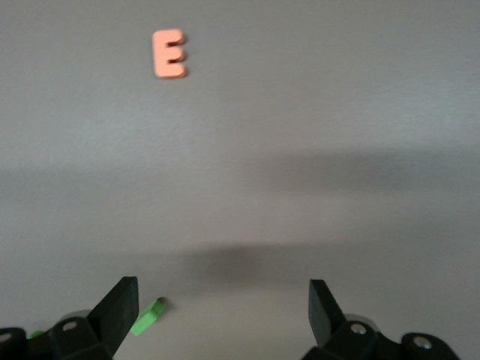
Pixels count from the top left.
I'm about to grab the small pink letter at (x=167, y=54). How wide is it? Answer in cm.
2.2

